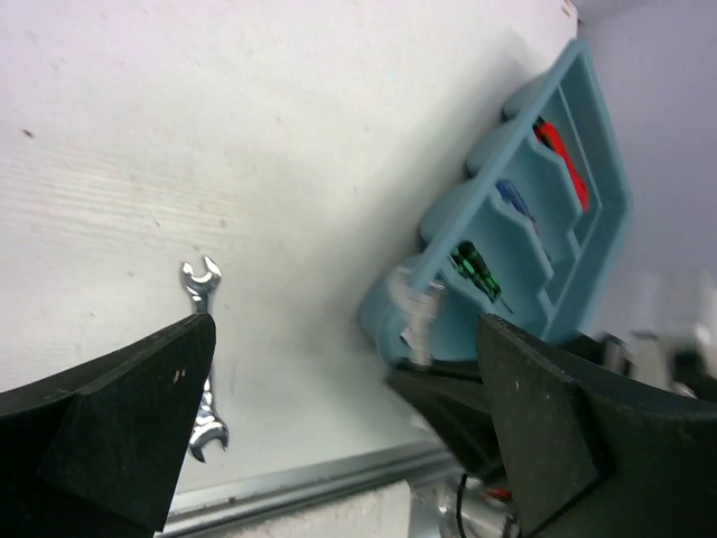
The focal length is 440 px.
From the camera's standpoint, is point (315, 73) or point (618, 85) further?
point (618, 85)

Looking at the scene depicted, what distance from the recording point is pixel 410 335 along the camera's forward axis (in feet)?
1.114

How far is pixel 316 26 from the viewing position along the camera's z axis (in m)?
0.400

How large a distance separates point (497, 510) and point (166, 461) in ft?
1.594

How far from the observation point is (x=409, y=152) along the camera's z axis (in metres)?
0.485

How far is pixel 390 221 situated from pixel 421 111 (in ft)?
0.453

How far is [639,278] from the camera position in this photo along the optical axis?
685 mm

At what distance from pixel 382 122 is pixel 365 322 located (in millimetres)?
209

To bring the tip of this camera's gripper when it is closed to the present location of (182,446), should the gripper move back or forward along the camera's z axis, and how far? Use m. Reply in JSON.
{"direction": "back", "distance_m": 0.026}

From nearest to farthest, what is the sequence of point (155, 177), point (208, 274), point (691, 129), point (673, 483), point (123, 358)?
point (673, 483)
point (123, 358)
point (155, 177)
point (208, 274)
point (691, 129)

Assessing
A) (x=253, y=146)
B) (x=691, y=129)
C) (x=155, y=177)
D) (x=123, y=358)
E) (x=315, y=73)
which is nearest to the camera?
(x=123, y=358)

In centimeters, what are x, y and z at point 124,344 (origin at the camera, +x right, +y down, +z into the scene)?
(-16.3, 4.8, 29.9)

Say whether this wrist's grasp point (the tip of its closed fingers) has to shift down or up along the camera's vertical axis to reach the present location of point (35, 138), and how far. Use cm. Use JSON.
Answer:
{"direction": "up", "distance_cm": 10.0}

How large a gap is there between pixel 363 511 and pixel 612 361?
12.63 inches

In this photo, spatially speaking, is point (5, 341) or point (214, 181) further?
point (214, 181)

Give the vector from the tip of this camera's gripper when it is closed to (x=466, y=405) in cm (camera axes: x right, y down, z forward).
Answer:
(6.6, 5.8, 10.0)

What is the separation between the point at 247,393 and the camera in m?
0.362

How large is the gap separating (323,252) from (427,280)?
0.338ft

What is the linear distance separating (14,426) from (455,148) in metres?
0.536

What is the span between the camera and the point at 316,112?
0.401 metres

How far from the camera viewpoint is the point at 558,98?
0.604 metres

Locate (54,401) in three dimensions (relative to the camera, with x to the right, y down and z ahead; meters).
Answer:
(-0.053, 0.022, 0.075)

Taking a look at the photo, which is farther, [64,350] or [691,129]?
[691,129]

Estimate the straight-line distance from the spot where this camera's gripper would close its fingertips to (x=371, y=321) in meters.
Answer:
0.248

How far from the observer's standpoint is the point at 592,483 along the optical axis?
0.250ft

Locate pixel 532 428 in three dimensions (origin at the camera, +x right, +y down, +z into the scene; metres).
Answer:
(0.040, 0.036, 0.102)

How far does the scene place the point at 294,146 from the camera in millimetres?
386
